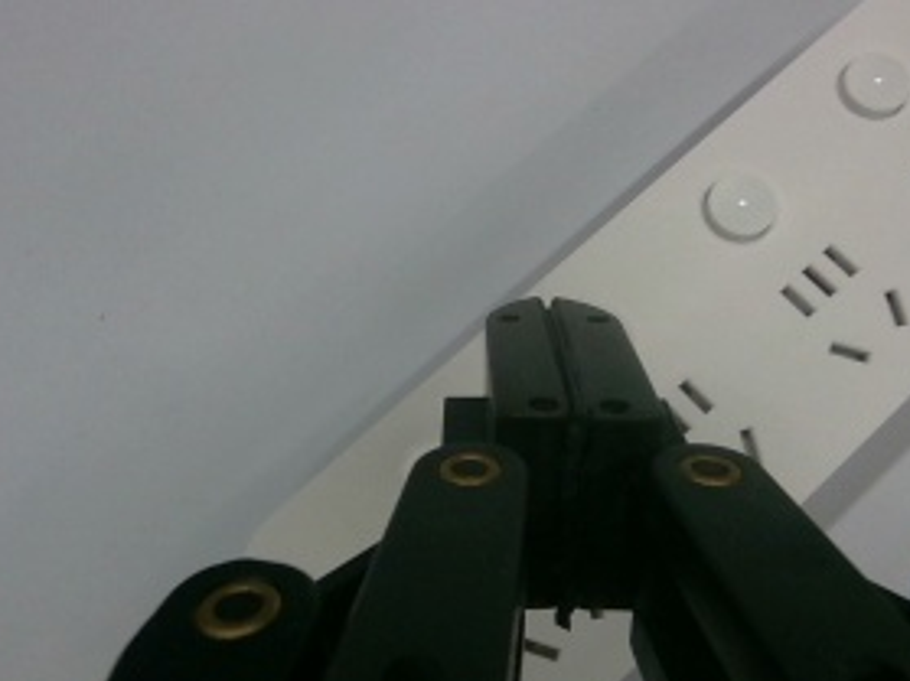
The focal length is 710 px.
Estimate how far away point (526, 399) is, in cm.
8.8
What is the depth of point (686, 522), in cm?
7.0
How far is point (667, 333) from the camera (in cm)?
14.2
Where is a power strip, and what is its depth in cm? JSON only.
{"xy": [800, 268], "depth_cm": 14.4}
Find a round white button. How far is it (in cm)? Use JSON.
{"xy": [879, 86], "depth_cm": 15.1}
